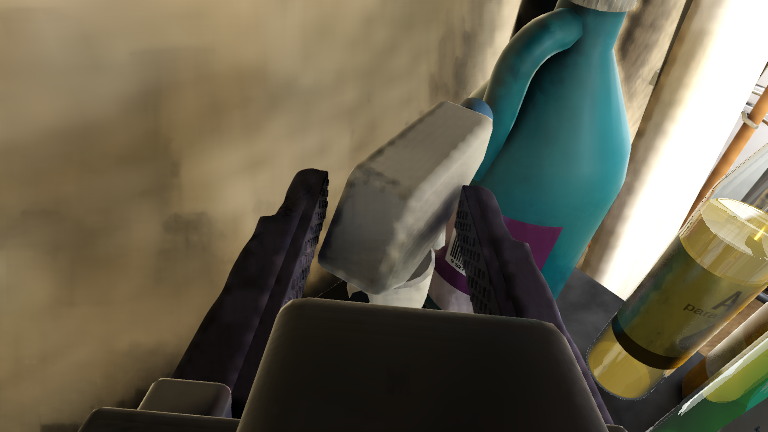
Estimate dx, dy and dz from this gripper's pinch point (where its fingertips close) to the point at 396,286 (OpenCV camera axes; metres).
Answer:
(0.001, 0.029, -0.017)

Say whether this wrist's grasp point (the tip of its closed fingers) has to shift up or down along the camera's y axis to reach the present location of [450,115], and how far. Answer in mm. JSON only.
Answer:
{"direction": "up", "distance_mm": 30}

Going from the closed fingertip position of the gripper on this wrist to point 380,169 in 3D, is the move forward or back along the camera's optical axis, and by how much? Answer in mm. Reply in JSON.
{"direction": "back", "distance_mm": 33}

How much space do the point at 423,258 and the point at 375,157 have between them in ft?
0.145

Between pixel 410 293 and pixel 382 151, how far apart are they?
0.053 metres

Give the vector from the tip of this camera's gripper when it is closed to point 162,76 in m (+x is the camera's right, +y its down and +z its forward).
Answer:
(-0.115, -0.064, 0.066)

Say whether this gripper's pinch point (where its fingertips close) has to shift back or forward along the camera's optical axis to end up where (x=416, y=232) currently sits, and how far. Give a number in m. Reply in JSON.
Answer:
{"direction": "back", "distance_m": 0.028}

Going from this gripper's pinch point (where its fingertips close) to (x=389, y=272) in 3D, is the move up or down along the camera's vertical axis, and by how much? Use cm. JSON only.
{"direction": "down", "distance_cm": 2.3}

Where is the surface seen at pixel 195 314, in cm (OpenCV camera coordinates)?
(-14.4, 7.5, 35.7)

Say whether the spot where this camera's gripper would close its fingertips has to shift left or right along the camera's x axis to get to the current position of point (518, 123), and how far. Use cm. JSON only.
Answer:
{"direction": "right", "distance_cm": 7.7}

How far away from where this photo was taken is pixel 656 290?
31.7 cm

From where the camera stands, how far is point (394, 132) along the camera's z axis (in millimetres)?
403

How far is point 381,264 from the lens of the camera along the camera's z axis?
13.3 centimetres

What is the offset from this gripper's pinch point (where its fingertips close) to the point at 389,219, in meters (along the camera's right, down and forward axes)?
(-0.002, 0.007, -0.037)

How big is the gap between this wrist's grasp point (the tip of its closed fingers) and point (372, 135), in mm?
224

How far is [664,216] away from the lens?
0.712m

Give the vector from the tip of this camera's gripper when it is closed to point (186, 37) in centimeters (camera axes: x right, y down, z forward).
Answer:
(-10.1, -8.2, 6.3)

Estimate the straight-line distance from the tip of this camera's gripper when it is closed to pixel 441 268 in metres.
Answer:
0.213

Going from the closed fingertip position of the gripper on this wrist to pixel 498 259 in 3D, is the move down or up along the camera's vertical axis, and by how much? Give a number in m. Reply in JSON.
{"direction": "down", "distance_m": 0.018}

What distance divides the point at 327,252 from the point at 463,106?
0.273ft
